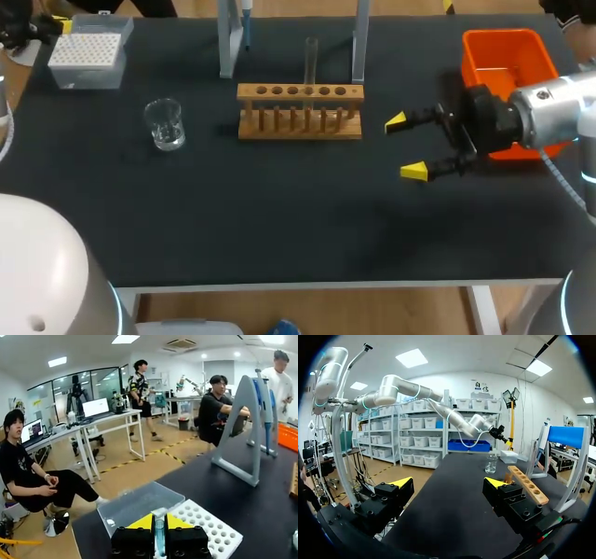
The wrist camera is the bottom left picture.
**Along the camera's viewing axis, how much farther is point (190, 428) than point (220, 500) (millimetres)?**
It's 2941 mm farther away.

**Point (223, 521) — depth (millimetres)?**
Close to 204 mm.

**Is point (100, 465) further away from the camera than point (211, 550)?**
yep

**Let me know whether point (223, 520) is farther from the camera than 400 mm.**
nope

**Q: distance between point (223, 521) and point (120, 523) (millimetres)?**
It's about 194 mm.

